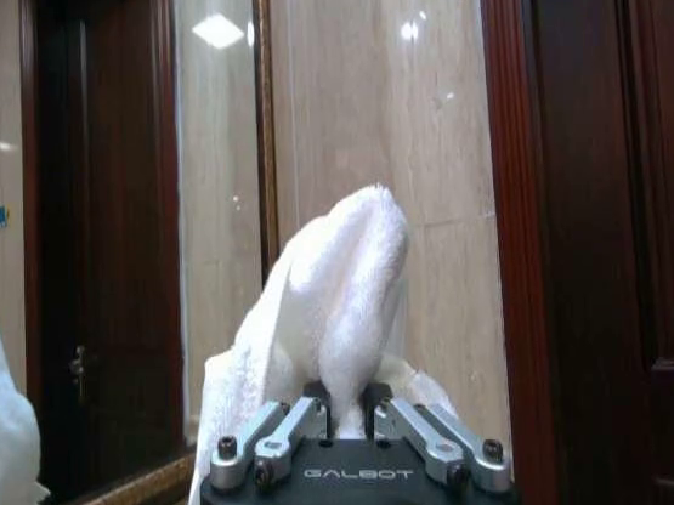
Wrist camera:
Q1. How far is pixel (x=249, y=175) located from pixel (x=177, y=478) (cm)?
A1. 54.3 cm or so.

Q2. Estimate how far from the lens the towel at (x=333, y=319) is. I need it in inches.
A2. Depth: 8.4 in.

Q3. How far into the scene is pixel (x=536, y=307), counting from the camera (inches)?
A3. It's 23.6 in away.

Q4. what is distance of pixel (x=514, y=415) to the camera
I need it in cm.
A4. About 60.5 cm from the camera.

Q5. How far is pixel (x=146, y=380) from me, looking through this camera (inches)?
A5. I'd estimate 45.9 in.

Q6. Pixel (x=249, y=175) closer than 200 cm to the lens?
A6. Yep.

